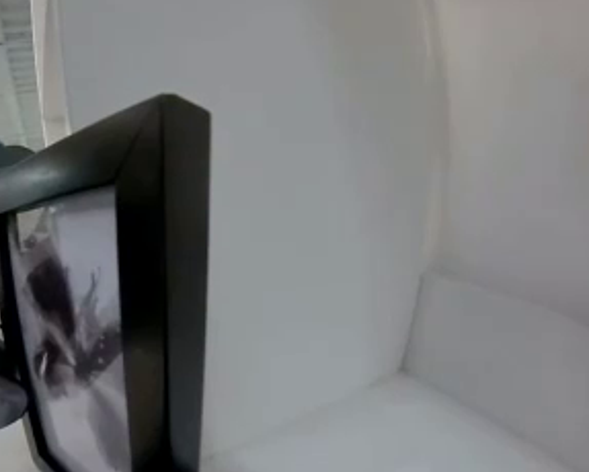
[request] Please tell me the depth of the spot at pixel x=23, y=89 as seen from the camera.
[a] 617.7 cm
[b] 160.0 cm
[c] 393.8 cm
[d] 251.0 cm
[reply] d
[request] Say the depth of the spot at pixel x=7, y=399.
[a] 30.1 cm
[b] 15.1 cm
[c] 7.6 cm
[reply] c
[request] What is the depth value of the spot at pixel x=148, y=405?
[a] 14.3 cm
[b] 6.8 cm
[c] 3.2 cm
[d] 30.2 cm
[reply] b
[request] Please give distance of the spot at pixel x=99, y=138 from the spot at pixel x=23, y=89.
[a] 190.7 cm
[b] 394.5 cm
[reply] b
[request] depth from camera for the spot at pixel x=175, y=446
[a] 4.1 cm
[b] 6.9 cm
[c] 2.5 cm
[d] 11.4 cm
[reply] b
[request] Tell me the distance from the viewpoint to the spot at pixel x=99, y=138.
[a] 16.5 cm
[b] 7.8 cm
[reply] b
